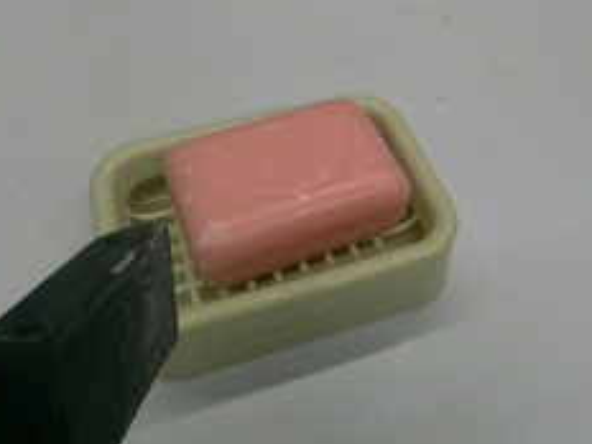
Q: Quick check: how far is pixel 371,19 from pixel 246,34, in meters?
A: ~0.072 metres
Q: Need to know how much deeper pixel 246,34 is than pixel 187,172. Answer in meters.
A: ~0.117 metres
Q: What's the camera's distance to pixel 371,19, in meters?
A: ~0.313 metres
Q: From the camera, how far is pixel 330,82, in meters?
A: ~0.282 metres
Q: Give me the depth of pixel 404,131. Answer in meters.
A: ~0.216 metres
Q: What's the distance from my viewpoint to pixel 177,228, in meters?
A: ~0.212 metres
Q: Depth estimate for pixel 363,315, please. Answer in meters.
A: ~0.197 metres
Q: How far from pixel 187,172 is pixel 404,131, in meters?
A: ~0.085 metres
